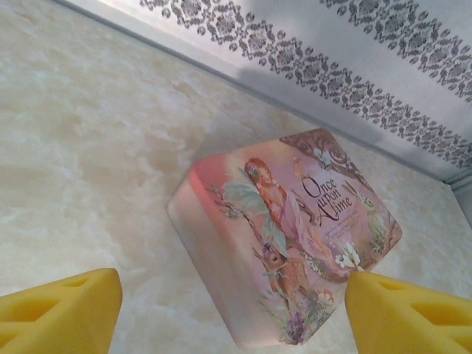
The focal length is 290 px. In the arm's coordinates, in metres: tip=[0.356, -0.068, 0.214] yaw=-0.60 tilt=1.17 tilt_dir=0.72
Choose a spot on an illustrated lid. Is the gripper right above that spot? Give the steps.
Illustrated lid: at (295, 221)
Spot straight below the gripper: (108, 351)
Offset right in the picture ≈ 0.134 m
Offset up in the picture ≈ 0.114 m
Picture right, in the arm's axes = (cos(yaw), sin(yaw)) = (cos(-0.60), sin(-0.60)) = (0.825, -0.565)
Picture up, in the arm's axes = (-sin(yaw), cos(yaw)) = (0.565, 0.825)
Move = offset right × picture right + offset up × picture up = 0.134 × (0.825, -0.565) + 0.114 × (0.565, 0.825) = (0.175, 0.018) m
Goal = tip + move = (0.356, -0.068) + (0.175, 0.018) = (0.531, -0.050) m
Distance to move = √(0.175² + 0.018²) = 0.176 m
Lined up (within 0.02 m)? 0.176 ≥ 0.02, so no
